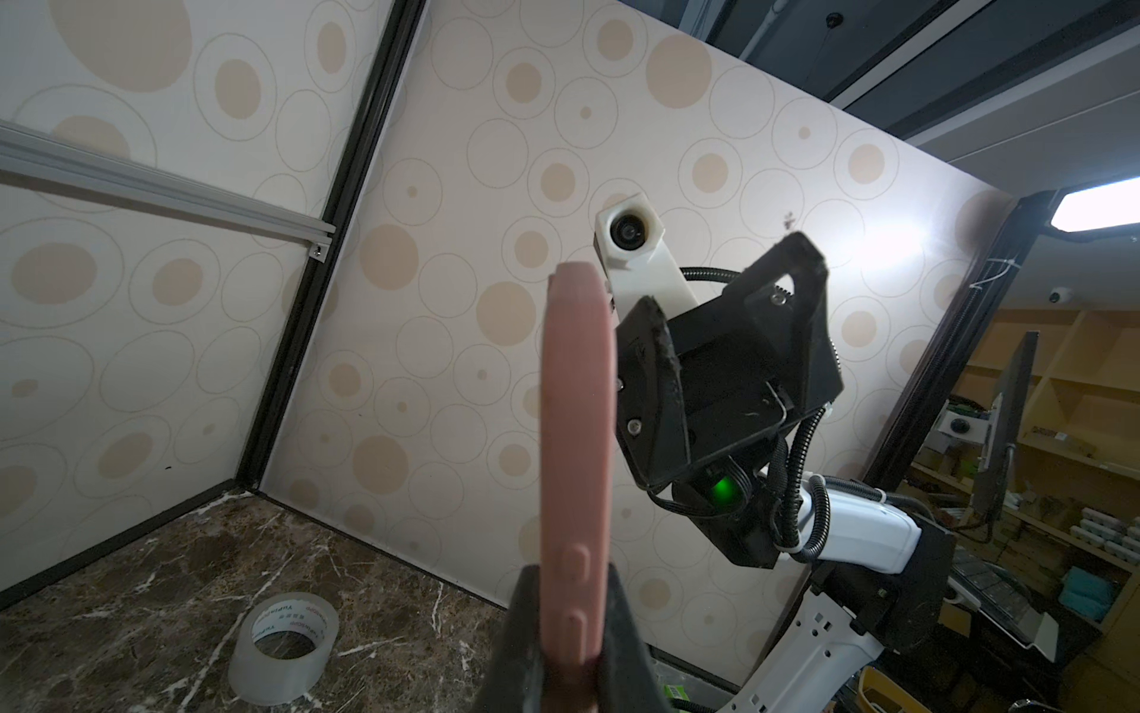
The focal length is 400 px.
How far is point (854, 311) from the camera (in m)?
0.677
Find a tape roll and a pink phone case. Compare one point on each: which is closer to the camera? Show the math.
Tape roll: pixel (267, 681), depth ≈ 41.5 cm
Pink phone case: pixel (579, 352), depth ≈ 5.7 cm
Compare the depths: 5.7 < 41.5
Closer: pink phone case
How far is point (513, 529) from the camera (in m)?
0.740
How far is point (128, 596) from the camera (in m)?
0.454
